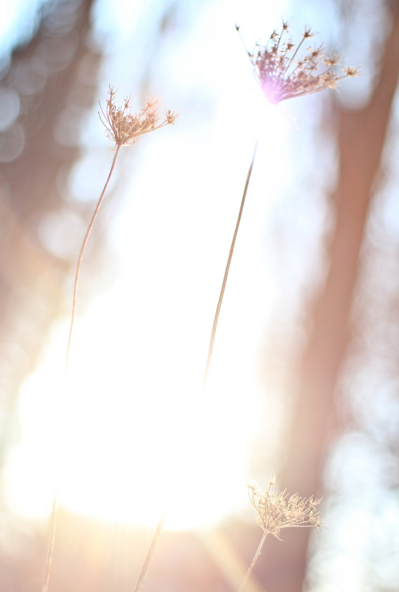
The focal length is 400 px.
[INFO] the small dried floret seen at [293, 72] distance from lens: 21.8 centimetres
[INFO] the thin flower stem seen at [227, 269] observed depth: 19.0 centimetres
